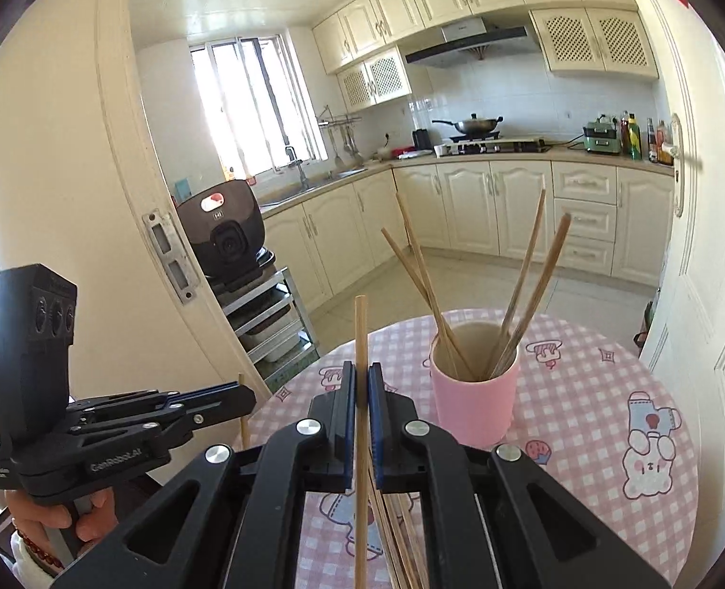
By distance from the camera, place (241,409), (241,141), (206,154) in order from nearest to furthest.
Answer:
(241,409), (206,154), (241,141)

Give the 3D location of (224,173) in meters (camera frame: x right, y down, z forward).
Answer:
(-0.940, -0.833, 1.732)

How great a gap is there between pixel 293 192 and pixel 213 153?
694mm

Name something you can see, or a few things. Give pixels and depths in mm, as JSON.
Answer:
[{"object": "pink cup", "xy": [475, 402], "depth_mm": 209}]

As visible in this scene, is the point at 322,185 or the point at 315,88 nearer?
the point at 322,185

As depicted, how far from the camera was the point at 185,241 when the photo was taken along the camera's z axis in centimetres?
35.6

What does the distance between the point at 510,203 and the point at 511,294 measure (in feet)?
1.802

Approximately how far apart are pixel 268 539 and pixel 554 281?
1.878 metres

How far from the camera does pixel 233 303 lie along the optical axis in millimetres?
831

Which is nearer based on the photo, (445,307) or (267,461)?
(267,461)

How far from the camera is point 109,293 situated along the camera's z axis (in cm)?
27.1

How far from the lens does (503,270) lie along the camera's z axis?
1.772 m

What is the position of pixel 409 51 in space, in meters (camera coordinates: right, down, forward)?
(0.357, -1.818, 1.617)

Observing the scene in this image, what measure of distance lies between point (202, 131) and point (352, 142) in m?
1.341

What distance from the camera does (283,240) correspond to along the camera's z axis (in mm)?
1568

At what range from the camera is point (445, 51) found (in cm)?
130.6

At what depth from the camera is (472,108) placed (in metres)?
1.785

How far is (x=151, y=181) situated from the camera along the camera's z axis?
293 mm
